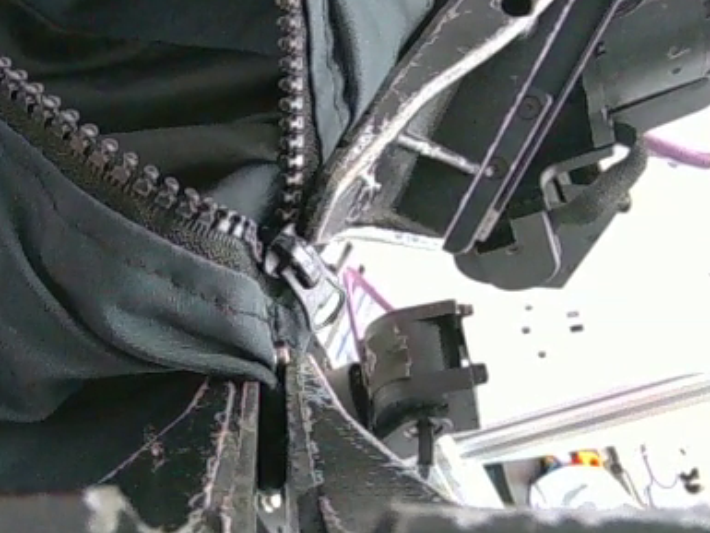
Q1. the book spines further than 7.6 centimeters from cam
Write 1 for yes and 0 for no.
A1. I can't tell, because I don't see any book spines.

